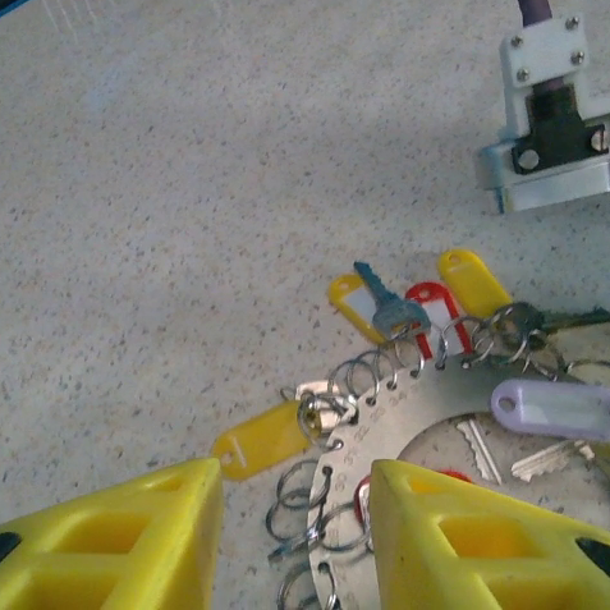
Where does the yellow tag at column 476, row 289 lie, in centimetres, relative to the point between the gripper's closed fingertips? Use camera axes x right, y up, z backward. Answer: (9.0, 4.0, -14.7)
